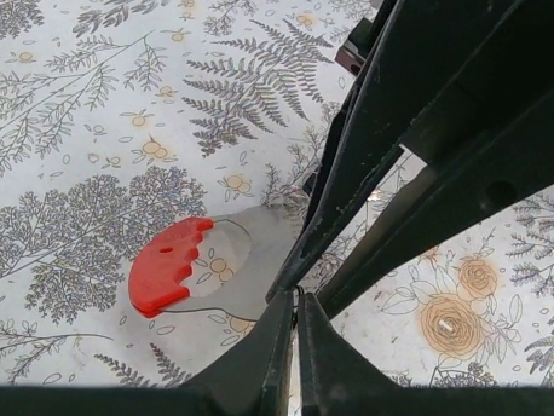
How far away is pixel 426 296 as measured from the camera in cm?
28.5

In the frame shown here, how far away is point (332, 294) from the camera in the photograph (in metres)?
0.15

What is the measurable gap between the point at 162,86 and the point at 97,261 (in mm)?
140

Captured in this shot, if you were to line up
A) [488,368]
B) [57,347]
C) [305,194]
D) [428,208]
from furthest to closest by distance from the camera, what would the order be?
1. [305,194]
2. [488,368]
3. [57,347]
4. [428,208]

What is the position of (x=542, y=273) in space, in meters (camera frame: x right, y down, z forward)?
(0.180, 0.044, 0.305)

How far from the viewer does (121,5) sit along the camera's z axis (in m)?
0.39

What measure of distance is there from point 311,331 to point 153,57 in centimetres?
30.7

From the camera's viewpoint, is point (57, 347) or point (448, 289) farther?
point (448, 289)

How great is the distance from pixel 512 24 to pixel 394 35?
0.03 m

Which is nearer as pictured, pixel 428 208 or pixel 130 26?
pixel 428 208

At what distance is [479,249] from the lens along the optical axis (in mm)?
308

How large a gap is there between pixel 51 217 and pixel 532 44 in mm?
264

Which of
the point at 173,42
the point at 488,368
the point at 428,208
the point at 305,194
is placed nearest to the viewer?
the point at 428,208

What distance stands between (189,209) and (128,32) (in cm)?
16.3

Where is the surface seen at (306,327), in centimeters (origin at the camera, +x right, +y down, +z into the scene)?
(0.7, 2.8, 11.0)

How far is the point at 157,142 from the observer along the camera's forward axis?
0.32 m

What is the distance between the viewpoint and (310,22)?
0.41 meters

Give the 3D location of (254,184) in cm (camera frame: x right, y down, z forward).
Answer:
(-1.4, -1.5, 31.3)

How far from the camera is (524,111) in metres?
0.10

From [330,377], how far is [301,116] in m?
0.29

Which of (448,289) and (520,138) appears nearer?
(520,138)

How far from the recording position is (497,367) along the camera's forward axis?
0.875ft

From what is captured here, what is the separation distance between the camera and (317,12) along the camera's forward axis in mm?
413
